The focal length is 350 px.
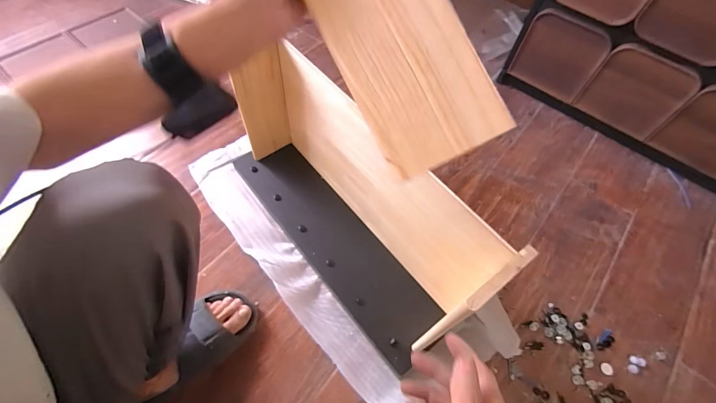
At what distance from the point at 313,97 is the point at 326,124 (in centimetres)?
5.1

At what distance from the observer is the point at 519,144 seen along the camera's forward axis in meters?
0.92

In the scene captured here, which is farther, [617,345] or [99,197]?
[617,345]

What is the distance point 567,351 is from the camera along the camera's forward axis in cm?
65.7

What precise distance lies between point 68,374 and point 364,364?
439 millimetres

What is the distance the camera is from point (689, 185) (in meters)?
0.86

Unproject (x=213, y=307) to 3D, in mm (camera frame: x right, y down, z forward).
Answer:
(-259, 191, 628)

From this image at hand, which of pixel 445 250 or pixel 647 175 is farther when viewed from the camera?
pixel 647 175

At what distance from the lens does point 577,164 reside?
0.90 m

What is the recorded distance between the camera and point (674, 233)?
0.81 meters

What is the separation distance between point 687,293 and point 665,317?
87 mm

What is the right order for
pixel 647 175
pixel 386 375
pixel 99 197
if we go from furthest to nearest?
1. pixel 647 175
2. pixel 386 375
3. pixel 99 197

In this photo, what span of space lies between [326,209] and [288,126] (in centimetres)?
21.7

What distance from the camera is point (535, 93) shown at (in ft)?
3.19

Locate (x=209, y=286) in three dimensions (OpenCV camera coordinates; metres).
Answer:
(-0.287, 0.165, 0.678)

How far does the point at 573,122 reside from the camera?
959 millimetres

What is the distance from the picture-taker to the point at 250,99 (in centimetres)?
69.4

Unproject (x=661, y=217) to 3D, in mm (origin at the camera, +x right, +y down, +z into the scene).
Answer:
(714, 37, 825)

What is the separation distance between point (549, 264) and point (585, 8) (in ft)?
1.85

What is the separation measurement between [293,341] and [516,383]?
408mm

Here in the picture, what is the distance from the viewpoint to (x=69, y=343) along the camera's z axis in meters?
0.30

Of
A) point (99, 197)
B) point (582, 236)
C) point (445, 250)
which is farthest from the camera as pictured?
point (582, 236)

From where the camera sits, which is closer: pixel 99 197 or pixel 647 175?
pixel 99 197
